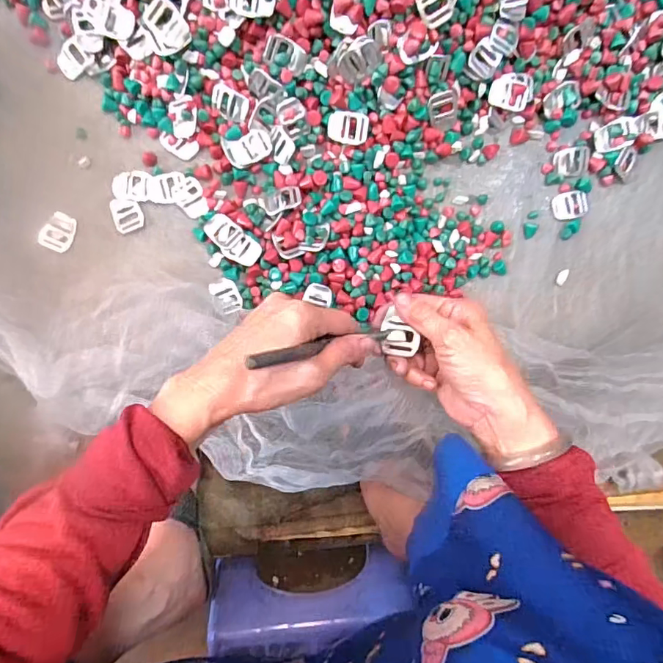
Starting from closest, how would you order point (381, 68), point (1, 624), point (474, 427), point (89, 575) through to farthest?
1. point (1, 624)
2. point (89, 575)
3. point (474, 427)
4. point (381, 68)

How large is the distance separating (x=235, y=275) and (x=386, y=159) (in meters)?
0.197

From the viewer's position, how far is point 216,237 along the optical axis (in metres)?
0.476

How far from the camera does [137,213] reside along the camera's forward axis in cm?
48.5

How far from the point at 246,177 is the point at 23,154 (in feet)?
0.754

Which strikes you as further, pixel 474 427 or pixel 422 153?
pixel 422 153

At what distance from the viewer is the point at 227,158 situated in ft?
1.566

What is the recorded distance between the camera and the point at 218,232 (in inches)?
18.77

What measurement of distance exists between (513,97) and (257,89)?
10.12 inches

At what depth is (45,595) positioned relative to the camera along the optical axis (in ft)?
0.734

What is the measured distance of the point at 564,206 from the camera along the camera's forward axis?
504mm

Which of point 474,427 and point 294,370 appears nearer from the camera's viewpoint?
point 294,370

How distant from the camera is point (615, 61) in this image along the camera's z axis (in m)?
0.478

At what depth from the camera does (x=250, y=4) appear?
42.5 centimetres

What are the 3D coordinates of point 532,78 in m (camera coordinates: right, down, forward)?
(0.205, -0.259, 0.476)

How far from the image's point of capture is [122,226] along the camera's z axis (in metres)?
0.485

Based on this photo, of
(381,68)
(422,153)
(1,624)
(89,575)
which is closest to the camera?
(1,624)

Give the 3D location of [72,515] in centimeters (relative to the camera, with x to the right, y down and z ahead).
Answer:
(-13.3, 9.5, 24.0)

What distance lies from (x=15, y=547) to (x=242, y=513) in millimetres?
309

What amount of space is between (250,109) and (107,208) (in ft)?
0.599

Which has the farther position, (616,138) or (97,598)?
(616,138)

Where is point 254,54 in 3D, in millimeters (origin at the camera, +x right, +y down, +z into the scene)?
(-75, -269, 454)

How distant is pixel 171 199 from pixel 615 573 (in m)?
0.487
